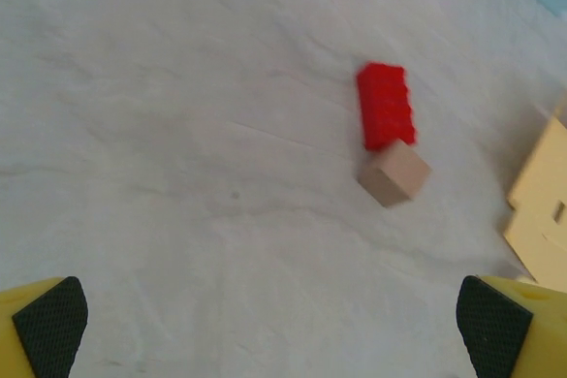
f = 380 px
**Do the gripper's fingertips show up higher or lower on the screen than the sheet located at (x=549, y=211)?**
lower

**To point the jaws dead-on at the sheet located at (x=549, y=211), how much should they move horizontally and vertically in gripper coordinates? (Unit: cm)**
23.4 centimeters right; 10.8 centimeters down

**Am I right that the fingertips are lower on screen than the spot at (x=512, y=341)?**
no

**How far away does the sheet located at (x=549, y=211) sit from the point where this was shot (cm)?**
31.3 centimeters

